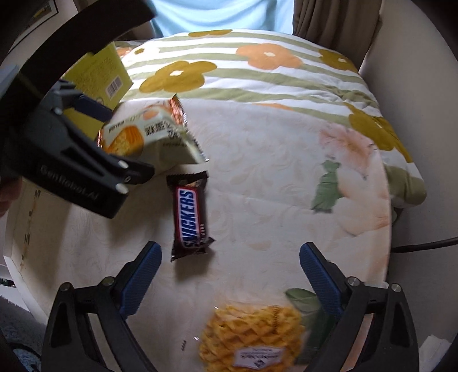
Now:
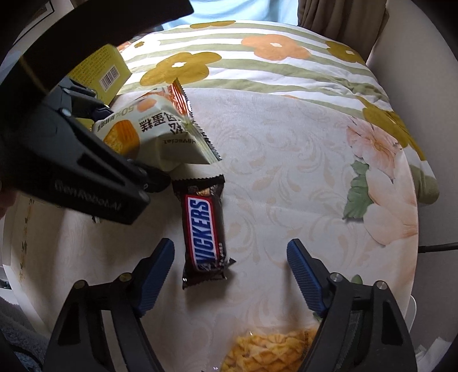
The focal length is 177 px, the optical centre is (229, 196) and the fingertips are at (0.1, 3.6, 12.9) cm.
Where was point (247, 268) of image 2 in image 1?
[225, 247]
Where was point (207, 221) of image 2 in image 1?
[192, 206]
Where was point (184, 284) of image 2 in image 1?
[172, 258]
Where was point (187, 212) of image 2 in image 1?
[177, 200]
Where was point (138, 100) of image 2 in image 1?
[144, 110]
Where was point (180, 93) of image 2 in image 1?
[178, 106]
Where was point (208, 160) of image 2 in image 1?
[197, 161]
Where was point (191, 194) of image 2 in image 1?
[180, 186]
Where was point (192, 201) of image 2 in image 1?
[181, 191]
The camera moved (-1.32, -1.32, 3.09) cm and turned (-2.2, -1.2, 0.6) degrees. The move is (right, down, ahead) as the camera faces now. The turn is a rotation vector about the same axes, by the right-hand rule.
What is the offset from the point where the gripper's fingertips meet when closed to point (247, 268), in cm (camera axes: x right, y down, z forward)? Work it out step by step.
In image 1: (225, 247)
Lens distortion: too large to triangulate
Estimated depth ≈ 12.2 cm
Right of the camera ≈ 1.4 cm
Down from the camera ≈ 5.3 cm
From the fingertips = (right, down, depth) − fingertips = (1.4, 5.3, 12.2) − (0.1, 3.6, 12.9) = (1.3, 1.7, -0.7) cm
Between the fingers? maybe
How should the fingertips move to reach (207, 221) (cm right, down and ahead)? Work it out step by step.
In image 1: (192, 206)
Lens distortion: small
With the camera's turn undone = (192, 206) rotated by (2.2, 1.2, -0.6) degrees = (196, 200)
Parallax in y = 200 − 221 = -21 px
Pixels from centre = 200 − 196 = 4 px
Depth = (focal length × move down − pixels from centre × move ahead) ÷ parallax = (177 × (-1.32) − 4 × 3.09) ÷ (-21) = (-233.64 − 12.36) ÷ (-21) = -246 ÷ (-21) = 11.7 cm
Right of the camera = (x − centre x) × depth ÷ focal length = (207 − 229) × 11.7 ÷ 177 = -1.5 cm
Down from the camera = (y − centre y) × depth ÷ focal length = (221 − 196) × 11.7 ÷ 177 = 1.7 cm
From the fingertips = (right, down, depth) − fingertips = (-1.5, 1.7, 11.7) − (0.1, 3.6, 12.9) = (-1.6, -1.9, -1.2) cm
Between the fingers? no
